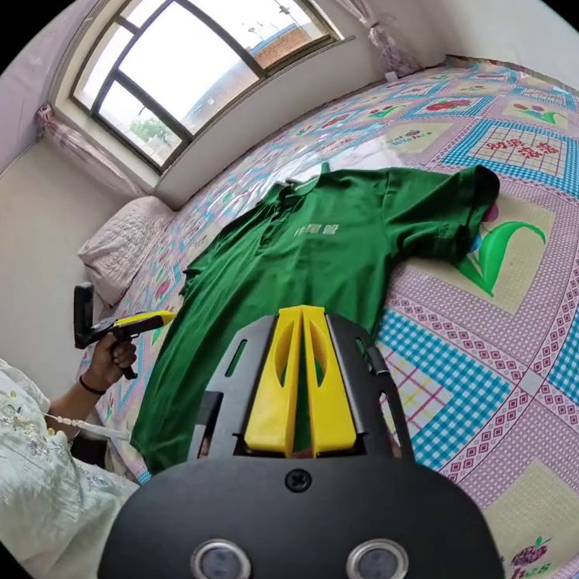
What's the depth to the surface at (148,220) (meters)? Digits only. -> 1.944
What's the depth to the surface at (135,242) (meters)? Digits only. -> 1.806
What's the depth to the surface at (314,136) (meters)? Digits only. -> 0.849
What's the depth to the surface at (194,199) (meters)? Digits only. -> 1.935
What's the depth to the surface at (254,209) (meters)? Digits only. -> 0.647
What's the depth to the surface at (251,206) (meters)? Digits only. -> 0.725
